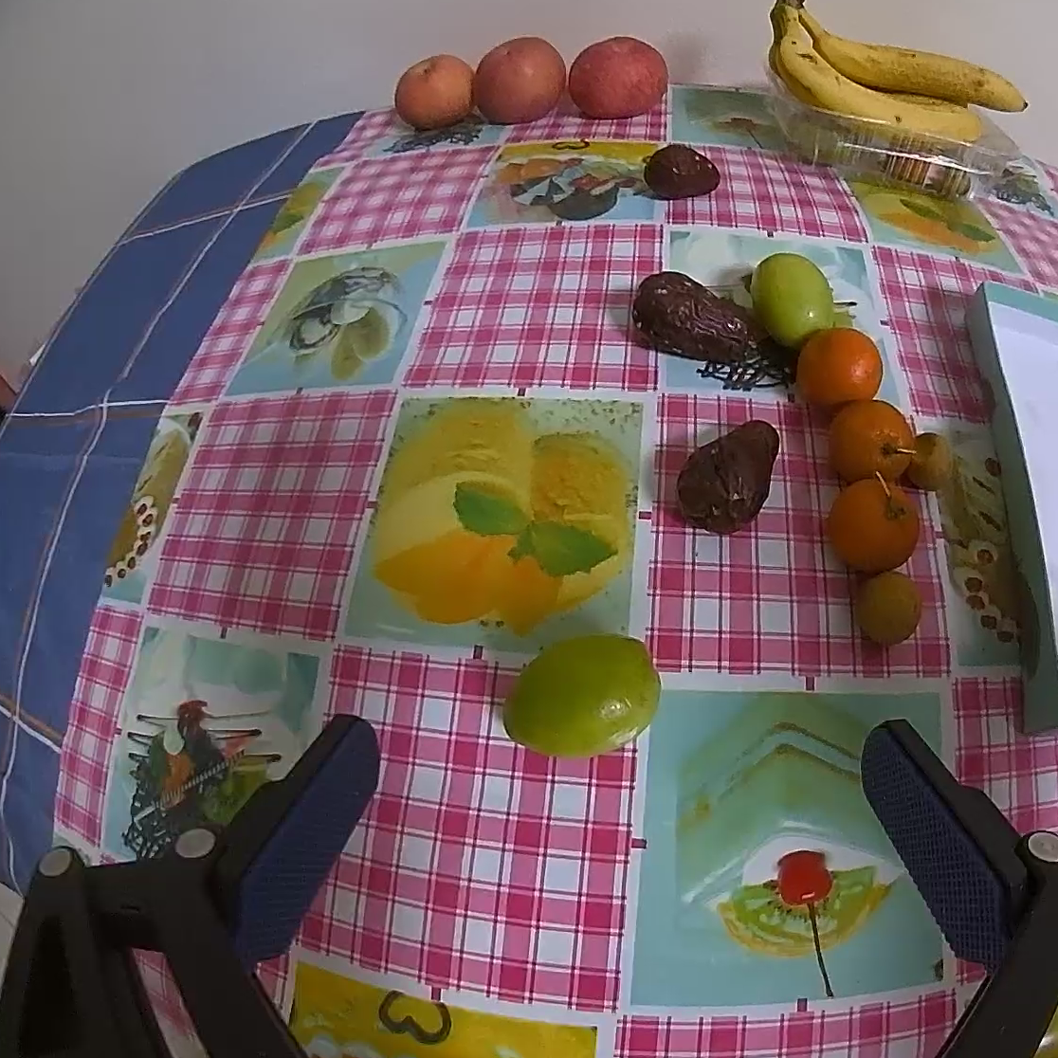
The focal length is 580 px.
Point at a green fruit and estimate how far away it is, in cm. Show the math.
Position in the image: (582, 694)
Endpoints: (502, 717), (659, 678)
Span in the image = √((659 - 502)² + (717 - 678)²) = 162 px
Real span ≈ 5.1 cm
Depth = focal length × real span / span in the image = 580 × 5.1 / 162 = 18.3 cm
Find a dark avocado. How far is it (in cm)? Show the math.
Position in the image: (726, 478)
Endpoints: (685, 463), (770, 485)
Span in the image = √((770 - 685)² + (485 - 463)²) = 88 px
Real span ≈ 3.2 cm
Depth = focal length × real span / span in the image = 580 × 3.2 / 88 = 21.1 cm
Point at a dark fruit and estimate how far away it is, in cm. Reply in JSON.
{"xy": [680, 170], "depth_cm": 28.0}
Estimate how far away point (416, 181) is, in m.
0.329
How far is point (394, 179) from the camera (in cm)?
33.4
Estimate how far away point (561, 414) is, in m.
0.247
